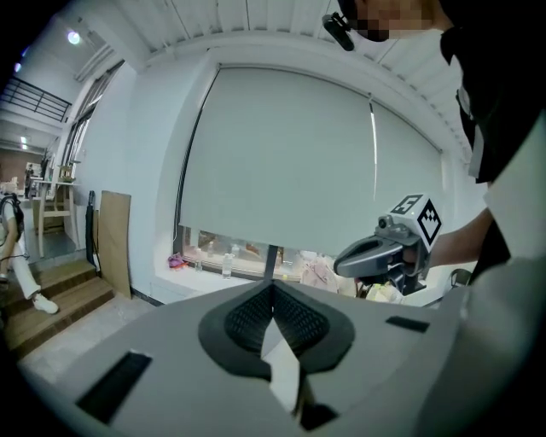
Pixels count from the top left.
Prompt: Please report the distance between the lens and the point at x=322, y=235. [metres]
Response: 1.040 m.

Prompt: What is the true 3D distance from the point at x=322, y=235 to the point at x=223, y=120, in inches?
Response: 54.1 in.

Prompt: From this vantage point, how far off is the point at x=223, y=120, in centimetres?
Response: 99.5 cm.

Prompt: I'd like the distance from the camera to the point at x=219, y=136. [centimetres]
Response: 100.5 cm.

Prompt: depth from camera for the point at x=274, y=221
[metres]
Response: 1.039 m.

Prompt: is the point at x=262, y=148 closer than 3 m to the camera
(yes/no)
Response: Yes.

